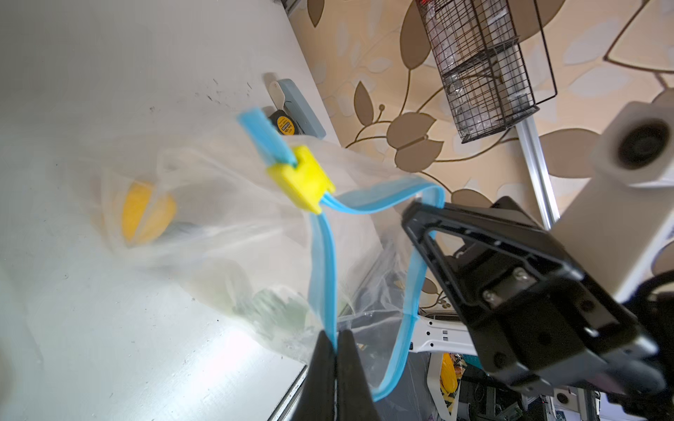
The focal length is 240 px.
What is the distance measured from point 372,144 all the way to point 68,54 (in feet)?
1.97

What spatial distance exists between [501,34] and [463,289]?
0.51 m

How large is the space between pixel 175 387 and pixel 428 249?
359 millimetres

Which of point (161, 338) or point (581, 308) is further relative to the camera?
point (161, 338)

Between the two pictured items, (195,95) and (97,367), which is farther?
(195,95)

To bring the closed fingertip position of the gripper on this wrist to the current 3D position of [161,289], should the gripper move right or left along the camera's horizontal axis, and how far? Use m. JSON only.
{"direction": "left", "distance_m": 0.229}

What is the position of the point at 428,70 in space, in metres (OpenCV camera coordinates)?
(0.219, -0.311, 0.556)

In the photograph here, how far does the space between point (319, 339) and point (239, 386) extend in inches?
14.38

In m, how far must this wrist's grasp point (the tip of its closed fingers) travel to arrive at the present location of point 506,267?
0.11

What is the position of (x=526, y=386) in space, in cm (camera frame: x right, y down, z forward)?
(10.2, 8.8, 12.5)

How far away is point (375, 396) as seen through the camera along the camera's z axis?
14.1 centimetres

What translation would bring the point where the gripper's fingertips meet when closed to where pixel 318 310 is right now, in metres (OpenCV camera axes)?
(-0.007, -0.012, 0.002)

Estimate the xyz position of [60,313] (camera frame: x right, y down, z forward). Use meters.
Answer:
(-0.287, 0.100, 0.244)

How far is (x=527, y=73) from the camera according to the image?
0.45m

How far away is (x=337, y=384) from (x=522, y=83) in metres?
0.59

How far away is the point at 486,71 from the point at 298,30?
0.52 m

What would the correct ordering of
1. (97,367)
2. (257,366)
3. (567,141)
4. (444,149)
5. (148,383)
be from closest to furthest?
(97,367), (148,383), (257,366), (567,141), (444,149)

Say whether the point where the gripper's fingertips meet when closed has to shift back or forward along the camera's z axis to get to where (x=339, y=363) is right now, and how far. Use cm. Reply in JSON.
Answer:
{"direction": "back", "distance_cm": 2.1}

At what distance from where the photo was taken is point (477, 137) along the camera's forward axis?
0.41 meters

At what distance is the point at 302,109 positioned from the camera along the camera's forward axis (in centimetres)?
50.0

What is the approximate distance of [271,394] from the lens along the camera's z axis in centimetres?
38.8

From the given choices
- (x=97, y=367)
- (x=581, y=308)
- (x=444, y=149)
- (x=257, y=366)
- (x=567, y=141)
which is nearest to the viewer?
(x=581, y=308)

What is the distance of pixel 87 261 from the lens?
0.27 m

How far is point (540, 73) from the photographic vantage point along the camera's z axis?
0.44 m

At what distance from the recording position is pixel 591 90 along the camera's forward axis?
42.5 cm

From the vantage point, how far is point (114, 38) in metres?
0.33
